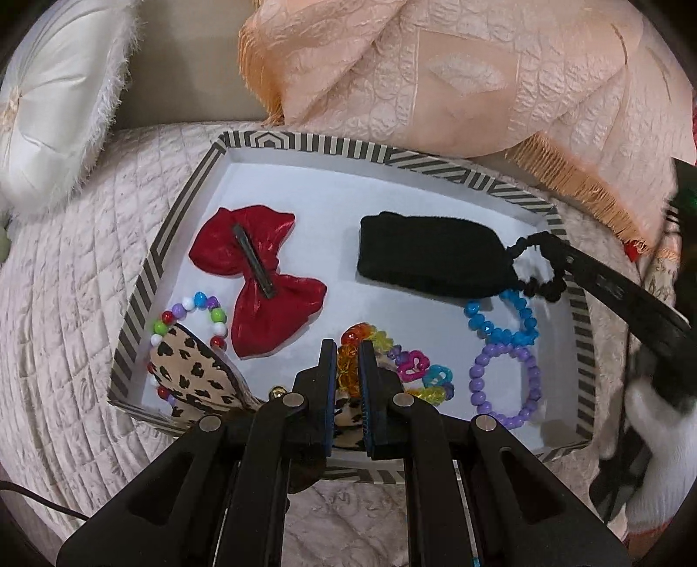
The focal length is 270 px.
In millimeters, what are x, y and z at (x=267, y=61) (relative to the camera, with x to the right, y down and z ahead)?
(-74, -214, 183)

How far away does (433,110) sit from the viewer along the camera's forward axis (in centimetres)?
21.4

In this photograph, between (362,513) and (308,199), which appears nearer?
(362,513)

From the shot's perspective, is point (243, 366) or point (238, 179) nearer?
point (243, 366)

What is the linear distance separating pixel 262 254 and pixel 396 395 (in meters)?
0.12

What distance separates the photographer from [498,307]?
0.614ft

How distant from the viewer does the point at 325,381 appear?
0.09 metres

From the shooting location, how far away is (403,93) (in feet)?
0.70

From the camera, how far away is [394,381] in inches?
3.54

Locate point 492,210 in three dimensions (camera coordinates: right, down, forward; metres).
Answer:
(0.145, -0.074, 0.229)

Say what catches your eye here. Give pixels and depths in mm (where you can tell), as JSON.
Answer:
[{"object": "blue bracelet", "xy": [501, 320]}, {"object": "black bead bracelet", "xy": [538, 266]}, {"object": "red bow", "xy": [257, 279], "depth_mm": 155}, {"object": "peach fringed blanket", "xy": [435, 87], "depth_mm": 197}, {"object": "multicolour bracelet", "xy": [190, 306]}, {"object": "leopard bow", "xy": [196, 375], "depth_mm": 117}]

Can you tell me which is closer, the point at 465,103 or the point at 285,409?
the point at 285,409

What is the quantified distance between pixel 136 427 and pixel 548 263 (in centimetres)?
37.8

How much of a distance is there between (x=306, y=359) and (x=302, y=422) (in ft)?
0.29

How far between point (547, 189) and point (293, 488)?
15.67 inches

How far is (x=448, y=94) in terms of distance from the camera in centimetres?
19.7

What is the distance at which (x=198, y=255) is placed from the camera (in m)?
0.17

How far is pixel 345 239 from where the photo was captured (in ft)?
0.64
